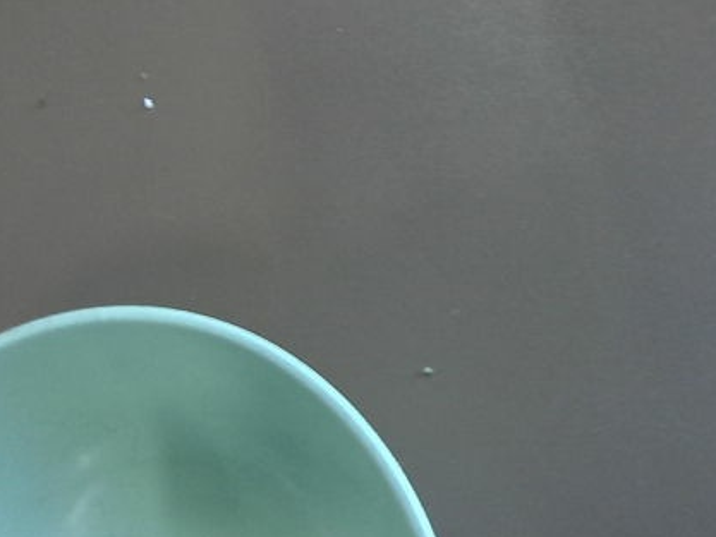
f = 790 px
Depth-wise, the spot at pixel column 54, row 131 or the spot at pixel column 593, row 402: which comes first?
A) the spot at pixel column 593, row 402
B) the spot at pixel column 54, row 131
A)
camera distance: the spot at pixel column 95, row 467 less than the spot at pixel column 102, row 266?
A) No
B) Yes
B)
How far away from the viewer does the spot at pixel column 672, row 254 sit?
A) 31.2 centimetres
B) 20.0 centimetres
B)
